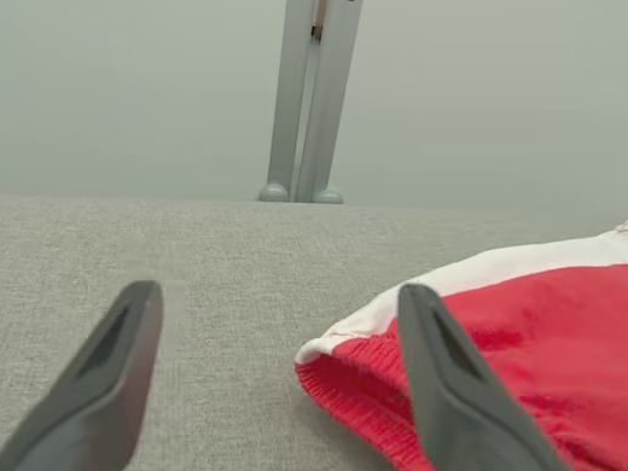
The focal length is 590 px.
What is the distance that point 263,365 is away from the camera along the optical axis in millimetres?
261

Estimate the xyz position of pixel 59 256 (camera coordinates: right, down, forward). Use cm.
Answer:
(-14.0, 1.1, 31.4)

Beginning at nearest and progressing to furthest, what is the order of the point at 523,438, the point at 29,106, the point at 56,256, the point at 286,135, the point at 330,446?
1. the point at 523,438
2. the point at 330,446
3. the point at 56,256
4. the point at 29,106
5. the point at 286,135

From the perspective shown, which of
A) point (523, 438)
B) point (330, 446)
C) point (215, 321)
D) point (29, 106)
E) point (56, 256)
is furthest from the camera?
point (29, 106)

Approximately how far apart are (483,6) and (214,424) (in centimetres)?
62.2

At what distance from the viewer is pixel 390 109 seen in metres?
0.737

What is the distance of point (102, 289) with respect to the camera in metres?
0.291

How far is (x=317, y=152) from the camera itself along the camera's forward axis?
0.747 metres

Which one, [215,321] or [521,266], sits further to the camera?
[521,266]

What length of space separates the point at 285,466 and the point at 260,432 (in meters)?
0.018

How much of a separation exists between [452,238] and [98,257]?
234 mm

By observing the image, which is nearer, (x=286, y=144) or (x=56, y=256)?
(x=56, y=256)

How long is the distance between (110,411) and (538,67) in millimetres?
774

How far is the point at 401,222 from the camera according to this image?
430 mm

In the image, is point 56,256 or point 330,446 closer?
point 330,446

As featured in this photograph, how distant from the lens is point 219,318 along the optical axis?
0.286 metres

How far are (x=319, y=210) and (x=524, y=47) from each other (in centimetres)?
43.8

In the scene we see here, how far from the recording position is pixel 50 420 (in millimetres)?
70

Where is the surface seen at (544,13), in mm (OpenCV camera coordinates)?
(265, -257, 720)

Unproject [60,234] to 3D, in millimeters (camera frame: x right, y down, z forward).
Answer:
(-151, -1, 340)

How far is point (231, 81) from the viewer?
27.11 inches

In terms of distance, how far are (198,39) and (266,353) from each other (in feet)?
1.594

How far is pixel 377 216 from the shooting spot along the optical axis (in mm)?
436
